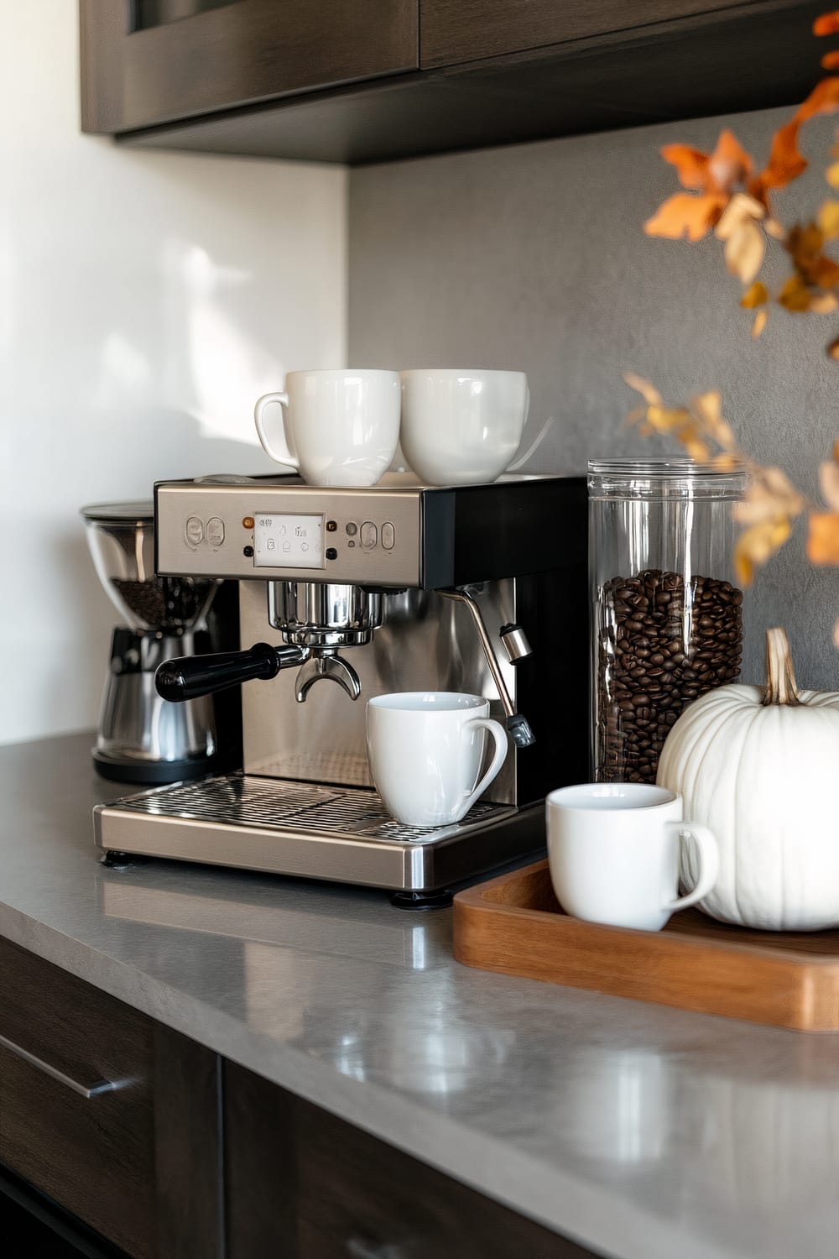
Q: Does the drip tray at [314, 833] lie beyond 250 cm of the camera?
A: no
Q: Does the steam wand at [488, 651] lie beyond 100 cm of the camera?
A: yes
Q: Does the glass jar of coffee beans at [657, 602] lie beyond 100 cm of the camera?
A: yes
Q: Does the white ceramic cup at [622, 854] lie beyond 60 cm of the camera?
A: yes
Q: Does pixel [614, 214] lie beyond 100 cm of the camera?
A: yes
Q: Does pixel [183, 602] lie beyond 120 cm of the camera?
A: yes
